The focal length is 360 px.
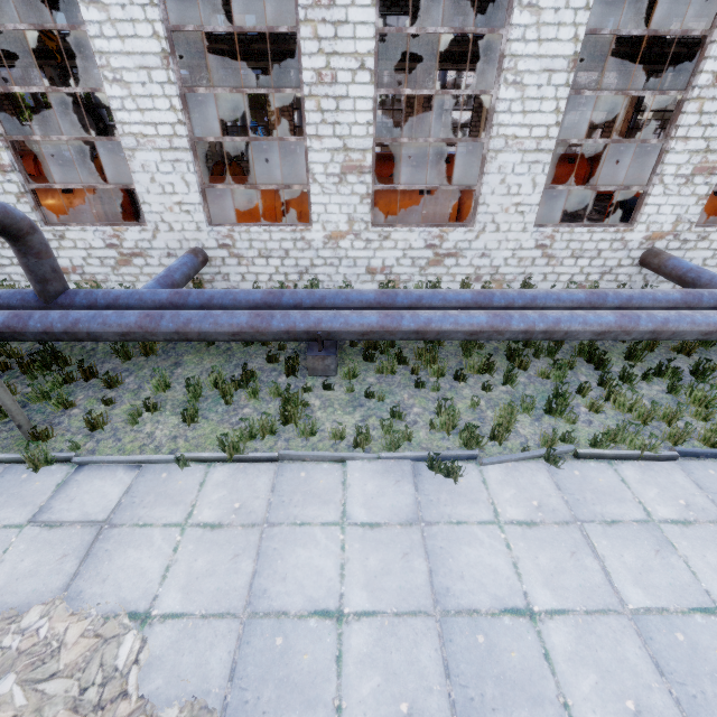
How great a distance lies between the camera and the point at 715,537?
4449 millimetres

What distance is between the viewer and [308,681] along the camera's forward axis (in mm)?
3289

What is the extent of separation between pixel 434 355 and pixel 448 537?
381cm

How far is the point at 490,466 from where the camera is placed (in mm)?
5340

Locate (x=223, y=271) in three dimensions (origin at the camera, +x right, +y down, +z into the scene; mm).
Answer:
(-3972, -2554, 10547)

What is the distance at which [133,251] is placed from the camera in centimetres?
1019

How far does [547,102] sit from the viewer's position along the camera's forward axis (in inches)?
330

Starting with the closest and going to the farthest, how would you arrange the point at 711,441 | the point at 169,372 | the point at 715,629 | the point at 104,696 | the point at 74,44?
the point at 104,696 → the point at 715,629 → the point at 711,441 → the point at 169,372 → the point at 74,44

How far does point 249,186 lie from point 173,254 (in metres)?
3.00

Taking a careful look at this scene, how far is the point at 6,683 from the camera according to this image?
10.3ft

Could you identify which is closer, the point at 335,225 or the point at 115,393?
the point at 115,393

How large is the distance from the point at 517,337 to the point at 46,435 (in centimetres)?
816

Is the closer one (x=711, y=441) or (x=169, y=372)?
(x=711, y=441)

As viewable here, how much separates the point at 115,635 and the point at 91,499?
1.94 metres

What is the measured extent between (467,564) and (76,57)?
104ft

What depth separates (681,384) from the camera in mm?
6625

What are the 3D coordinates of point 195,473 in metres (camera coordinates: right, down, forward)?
(-2.37, 1.67, 5.21)

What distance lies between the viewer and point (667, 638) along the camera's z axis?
358cm

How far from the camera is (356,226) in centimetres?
988

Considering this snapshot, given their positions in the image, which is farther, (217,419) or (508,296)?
(508,296)

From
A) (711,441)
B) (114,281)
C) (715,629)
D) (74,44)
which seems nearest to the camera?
(715,629)

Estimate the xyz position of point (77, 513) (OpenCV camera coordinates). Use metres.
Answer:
(-3.61, 1.99, 4.61)

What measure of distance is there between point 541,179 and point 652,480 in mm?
7611
